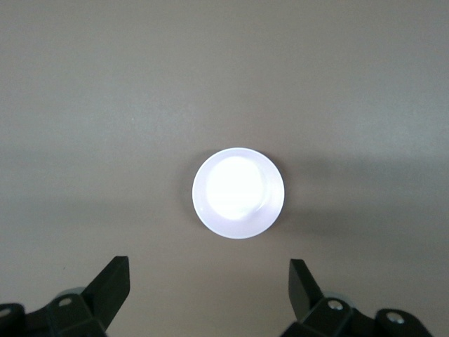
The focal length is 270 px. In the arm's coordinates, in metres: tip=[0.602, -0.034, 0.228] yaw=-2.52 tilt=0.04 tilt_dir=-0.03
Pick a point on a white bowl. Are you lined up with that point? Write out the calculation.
White bowl: at (237, 191)
Spot straight below the gripper: (225, 205)
Gap right in the image ≈ 0.018 m
Gap up in the image ≈ 0.019 m
Image right, in the arm's axes = (cos(yaw), sin(yaw)) = (cos(-2.52), sin(-2.52)) = (-0.813, -0.582)
Image up, in the arm's axes = (-sin(yaw), cos(yaw)) = (0.582, -0.813)
Move = gap right × image right + gap up × image up = 0.018 × (-0.813, -0.582) + 0.019 × (0.582, -0.813) = (-0.004, -0.026) m
Goal = tip + move = (0.602, -0.034) + (-0.004, -0.026) = (0.598, -0.060) m
Distance to move = √((-0.004)² + (-0.026)²) = 0.026 m
Lined up (within 0.02 m)? 0.026 ≥ 0.02, so no
